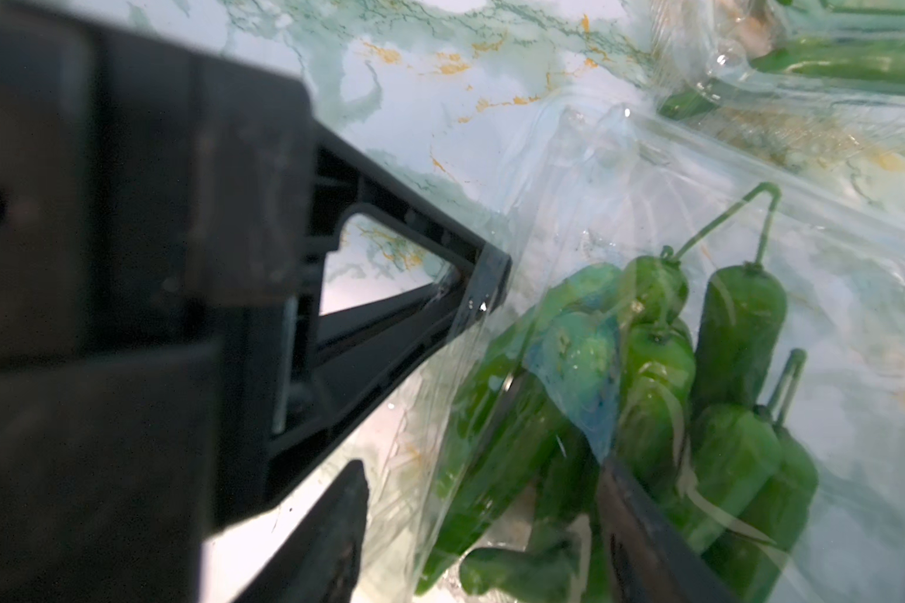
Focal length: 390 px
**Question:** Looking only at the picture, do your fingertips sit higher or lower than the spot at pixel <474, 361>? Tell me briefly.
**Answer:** The fingertips are lower in the picture.

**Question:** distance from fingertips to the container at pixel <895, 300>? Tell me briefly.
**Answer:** The fingertips are 20.4 centimeters from the container at pixel <895, 300>.

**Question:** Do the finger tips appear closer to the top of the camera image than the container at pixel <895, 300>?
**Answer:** No.

